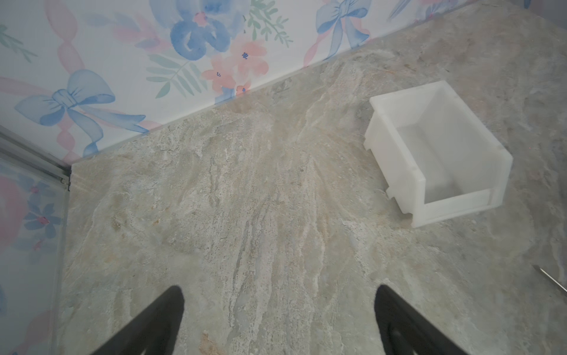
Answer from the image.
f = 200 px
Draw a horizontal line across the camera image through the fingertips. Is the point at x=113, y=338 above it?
no
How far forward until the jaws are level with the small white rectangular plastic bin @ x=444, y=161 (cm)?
23.5 cm
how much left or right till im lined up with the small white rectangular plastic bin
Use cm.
right by 26.5 cm
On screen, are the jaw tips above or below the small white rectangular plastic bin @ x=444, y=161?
below
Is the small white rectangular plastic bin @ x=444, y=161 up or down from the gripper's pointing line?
down
